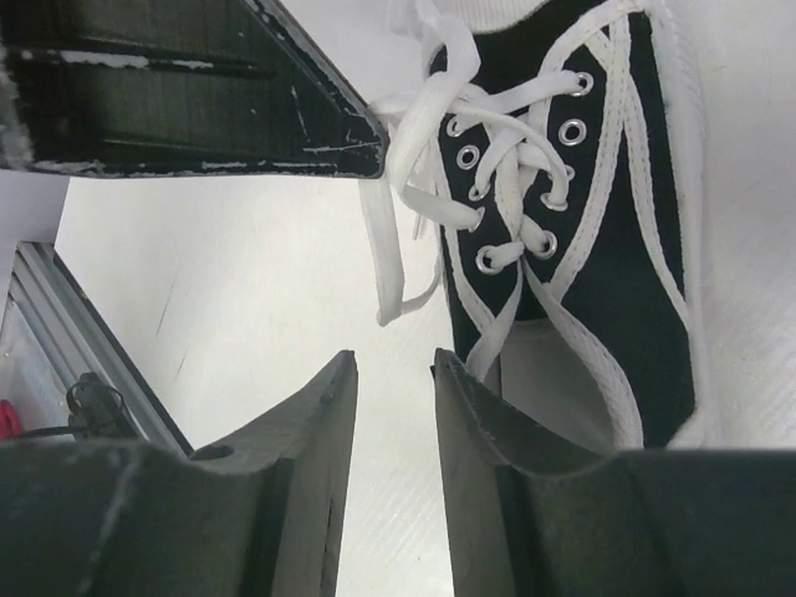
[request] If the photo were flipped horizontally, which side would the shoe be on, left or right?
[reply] left
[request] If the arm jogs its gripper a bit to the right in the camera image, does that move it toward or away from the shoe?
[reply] toward
